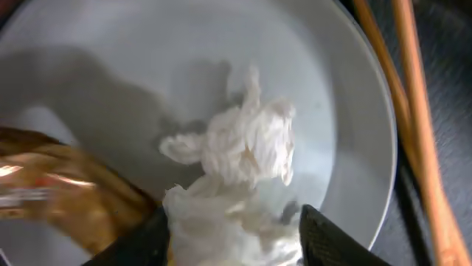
Turn the picture a full 360 degrees. Is the crumpled white tissue at 243,158 now to the right or left of the shiny wrapper at 60,193?
Right.
If tape were laid horizontally from the left edge of the picture, which would it reach using less tape, the shiny wrapper at 60,193 or the crumpled white tissue at 243,158?
The shiny wrapper.
